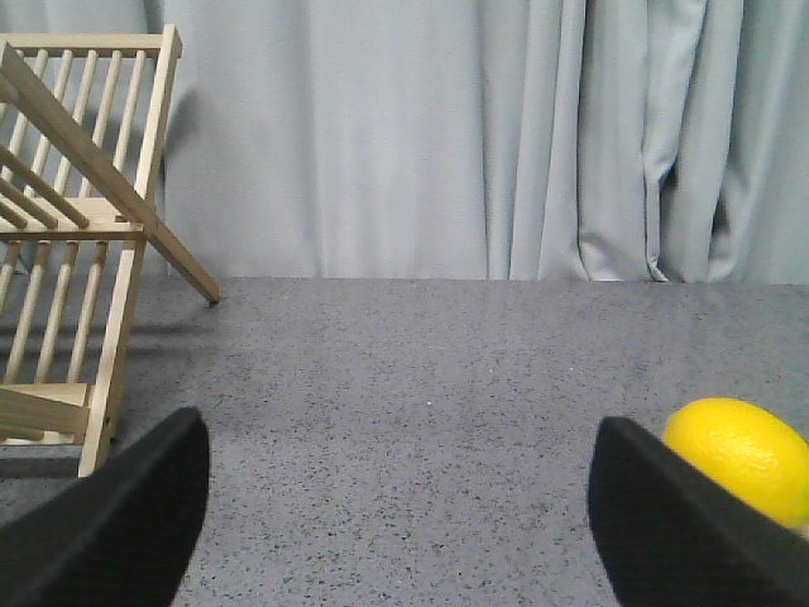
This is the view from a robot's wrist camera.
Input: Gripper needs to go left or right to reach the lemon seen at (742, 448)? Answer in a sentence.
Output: Relative to my fingers, the lemon seen at (742, 448) is on my right.
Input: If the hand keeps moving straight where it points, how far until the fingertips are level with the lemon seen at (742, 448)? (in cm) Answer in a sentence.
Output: Along where the gripper points, the separation between its tips and the lemon seen at (742, 448) is 18.9cm.
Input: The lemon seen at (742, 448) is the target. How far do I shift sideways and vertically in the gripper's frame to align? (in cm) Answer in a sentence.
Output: To center the lemon seen at (742, 448) on the tool axis, the gripper moves 18.7cm right and 13.5cm down.
